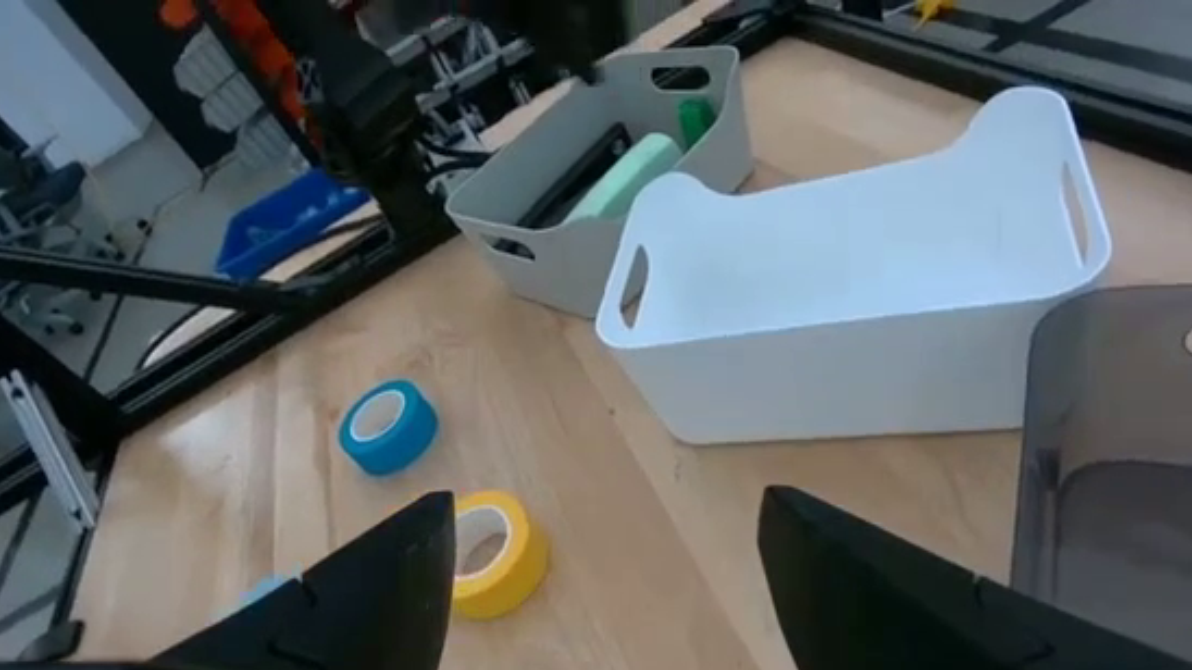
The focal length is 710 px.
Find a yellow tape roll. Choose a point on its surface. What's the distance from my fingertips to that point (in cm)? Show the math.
Where the fingertips would meet: at (608, 516), depth ≈ 10.9 cm
Yellow tape roll: at (494, 588), depth ≈ 33.4 cm
Forward = object depth - fingertip depth = 33.4 - 10.9 = 22.5 cm
Right of the fingertips ≈ -3.2 cm
Down from the fingertips ≈ 7.2 cm
Total distance = √(forward² + right² + down²) = √(22.5² + (-3.2)² + 7.2²) = 23.8 cm
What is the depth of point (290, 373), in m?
0.614
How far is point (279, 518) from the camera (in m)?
0.480
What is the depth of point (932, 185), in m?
0.345
